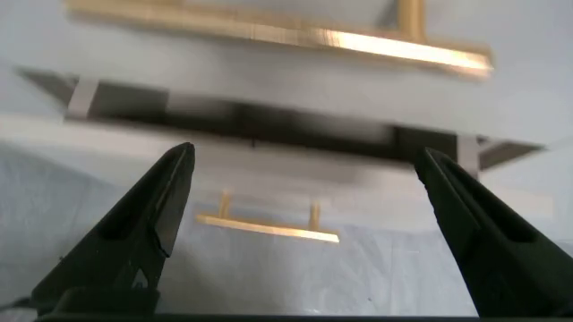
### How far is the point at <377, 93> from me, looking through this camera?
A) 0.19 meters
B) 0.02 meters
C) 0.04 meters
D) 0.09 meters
A

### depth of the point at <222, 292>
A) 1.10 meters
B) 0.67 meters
B

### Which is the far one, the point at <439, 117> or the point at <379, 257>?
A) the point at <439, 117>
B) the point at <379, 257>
B

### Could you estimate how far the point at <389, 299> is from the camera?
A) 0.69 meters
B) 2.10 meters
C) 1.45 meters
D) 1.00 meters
A

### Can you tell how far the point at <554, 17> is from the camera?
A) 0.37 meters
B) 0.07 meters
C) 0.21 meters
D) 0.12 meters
D

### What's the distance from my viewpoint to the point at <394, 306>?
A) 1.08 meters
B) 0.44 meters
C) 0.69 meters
C

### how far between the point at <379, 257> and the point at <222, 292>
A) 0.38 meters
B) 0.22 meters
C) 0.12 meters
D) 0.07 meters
A

